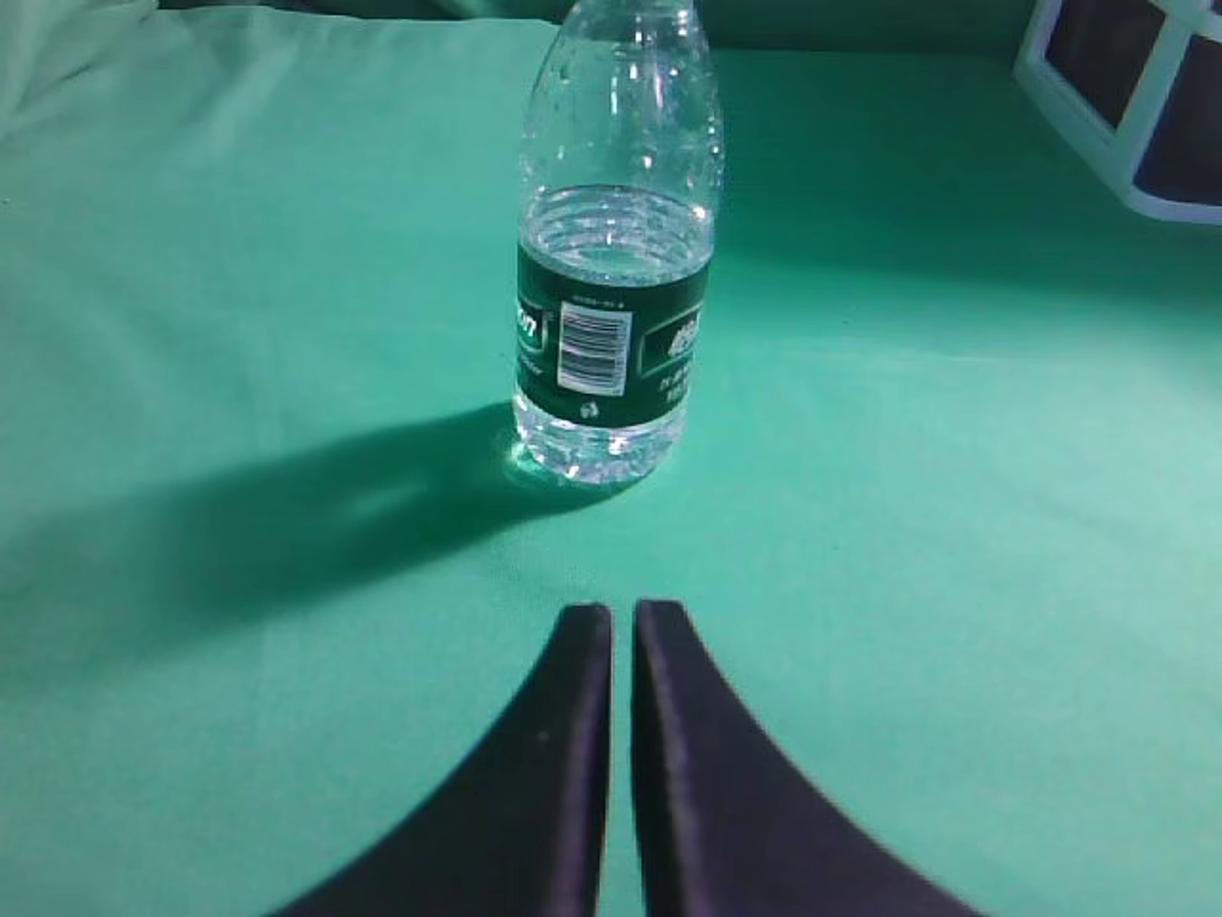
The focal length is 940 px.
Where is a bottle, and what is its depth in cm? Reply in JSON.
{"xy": [621, 138], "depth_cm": 24.5}
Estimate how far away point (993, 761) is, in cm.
24.9
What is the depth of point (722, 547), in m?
0.301
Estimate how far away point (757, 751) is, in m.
0.083
